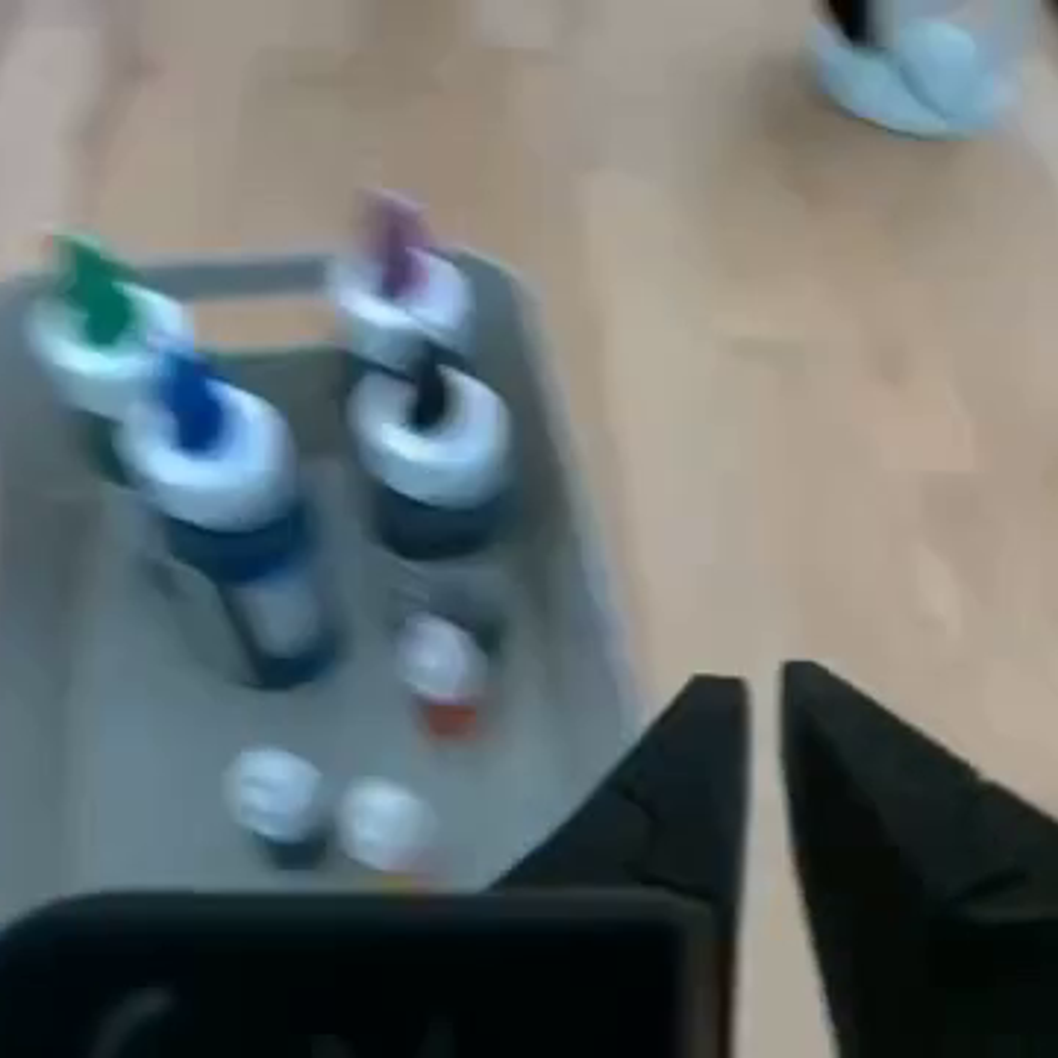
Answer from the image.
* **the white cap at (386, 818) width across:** 2.3cm
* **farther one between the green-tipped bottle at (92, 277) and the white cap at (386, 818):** The white cap
